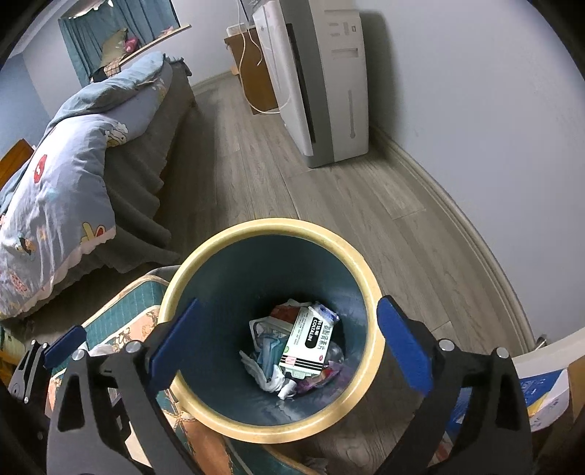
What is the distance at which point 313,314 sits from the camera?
40.0cm

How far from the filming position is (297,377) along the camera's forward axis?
1.041 feet

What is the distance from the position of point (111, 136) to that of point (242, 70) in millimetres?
854

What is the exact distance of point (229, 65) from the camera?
204.4cm

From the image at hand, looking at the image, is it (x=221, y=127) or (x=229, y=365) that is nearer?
(x=229, y=365)

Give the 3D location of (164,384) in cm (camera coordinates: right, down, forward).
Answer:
(-4.8, 5.6, 6.3)

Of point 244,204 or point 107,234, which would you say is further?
point 244,204

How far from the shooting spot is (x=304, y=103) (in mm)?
560

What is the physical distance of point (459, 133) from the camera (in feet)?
1.143

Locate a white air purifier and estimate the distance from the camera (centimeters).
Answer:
(318, 80), 49.8 centimeters

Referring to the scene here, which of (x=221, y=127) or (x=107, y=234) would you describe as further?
(x=221, y=127)

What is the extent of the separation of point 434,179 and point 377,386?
0.537 metres

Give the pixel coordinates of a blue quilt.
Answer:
[66,190]

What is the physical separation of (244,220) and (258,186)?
0.150 m

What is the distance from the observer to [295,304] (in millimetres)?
419

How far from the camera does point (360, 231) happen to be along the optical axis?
56.5cm

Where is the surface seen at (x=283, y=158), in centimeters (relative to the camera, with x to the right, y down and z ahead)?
(-2.3, -30.6, 81.1)

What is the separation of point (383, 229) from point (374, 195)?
0.126m

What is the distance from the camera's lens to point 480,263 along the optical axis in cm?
39.6
